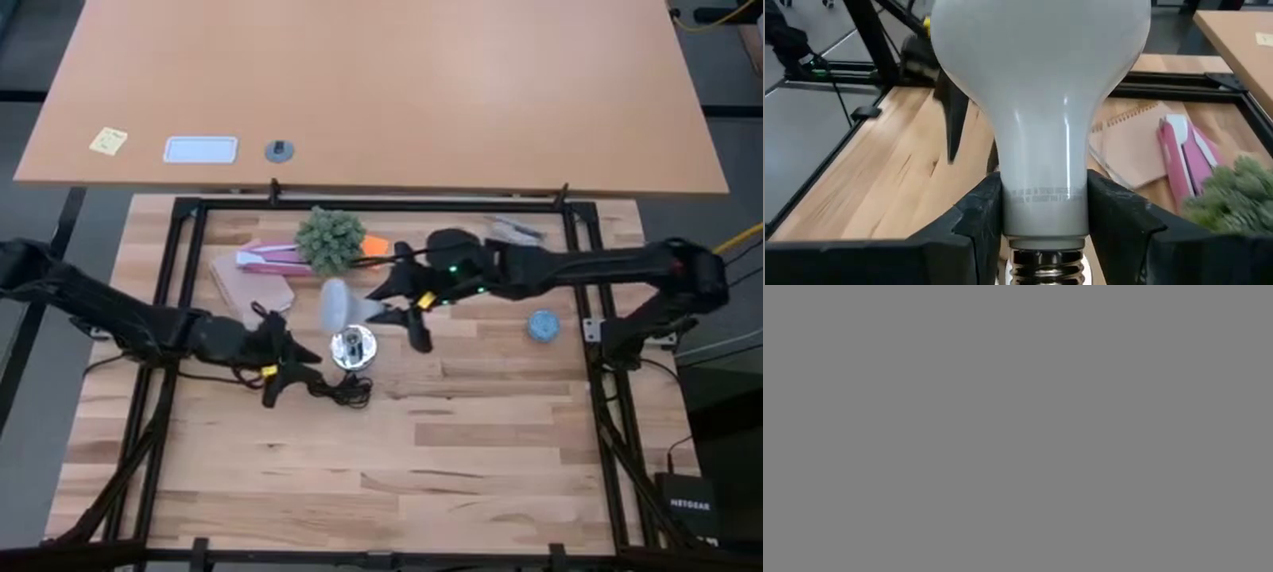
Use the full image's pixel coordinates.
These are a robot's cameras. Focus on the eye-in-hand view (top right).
How far is the lightbulb seen at <1038, 95> from the end effector fingertips, in m? Roughly is fine. 0.04 meters.
